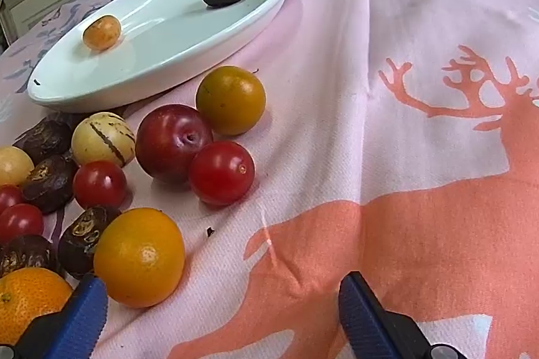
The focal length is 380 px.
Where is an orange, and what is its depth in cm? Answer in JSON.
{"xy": [140, 250], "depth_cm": 13.8}
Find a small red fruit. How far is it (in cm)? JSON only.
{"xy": [220, 174], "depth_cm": 16.3}
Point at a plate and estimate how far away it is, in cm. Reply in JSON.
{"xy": [172, 37], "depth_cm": 33.0}
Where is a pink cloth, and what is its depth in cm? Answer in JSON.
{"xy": [531, 202], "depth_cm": 11.0}
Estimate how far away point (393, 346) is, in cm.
7.6
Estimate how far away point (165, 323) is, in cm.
14.0
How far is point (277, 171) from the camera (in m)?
0.175
